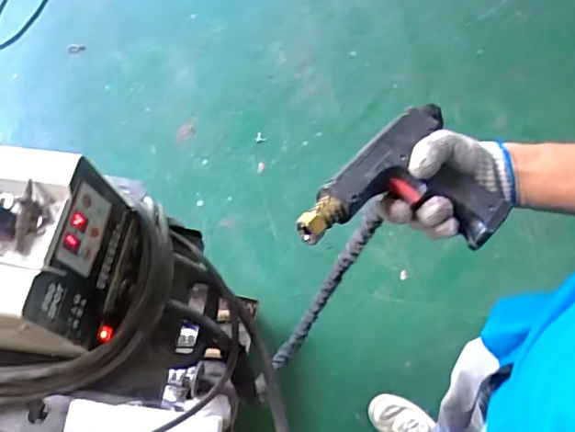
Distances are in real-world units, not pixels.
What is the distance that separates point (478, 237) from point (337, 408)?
0.944 m

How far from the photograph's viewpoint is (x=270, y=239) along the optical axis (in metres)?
1.521

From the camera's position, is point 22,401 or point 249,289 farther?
point 249,289

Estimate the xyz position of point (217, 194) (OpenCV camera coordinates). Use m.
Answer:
(-0.215, -0.066, 1.595)

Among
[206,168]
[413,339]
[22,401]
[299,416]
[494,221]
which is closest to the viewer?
[494,221]

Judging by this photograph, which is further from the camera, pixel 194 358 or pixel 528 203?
pixel 194 358

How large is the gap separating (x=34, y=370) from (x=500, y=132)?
1.642 meters

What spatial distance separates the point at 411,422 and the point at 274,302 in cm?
46.6

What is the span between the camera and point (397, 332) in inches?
55.85

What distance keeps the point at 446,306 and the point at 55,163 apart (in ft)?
3.777

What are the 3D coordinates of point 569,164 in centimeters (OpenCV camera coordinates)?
(27.2, -4.9, 50.1)

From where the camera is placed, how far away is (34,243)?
0.597m

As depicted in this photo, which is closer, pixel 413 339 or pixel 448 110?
pixel 413 339

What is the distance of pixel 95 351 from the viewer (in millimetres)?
670

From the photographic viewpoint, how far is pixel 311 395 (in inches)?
51.42

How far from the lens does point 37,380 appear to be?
67.0 centimetres

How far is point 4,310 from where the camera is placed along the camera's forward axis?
551 mm

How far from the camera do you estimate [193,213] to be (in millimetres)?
1546

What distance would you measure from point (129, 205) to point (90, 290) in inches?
5.50

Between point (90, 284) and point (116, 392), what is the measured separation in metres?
0.156

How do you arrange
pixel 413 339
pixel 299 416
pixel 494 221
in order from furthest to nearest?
pixel 413 339, pixel 299 416, pixel 494 221

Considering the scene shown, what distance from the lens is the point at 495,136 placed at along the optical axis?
1.801m

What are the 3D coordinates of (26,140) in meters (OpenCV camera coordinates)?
(-0.847, -0.246, 1.689)
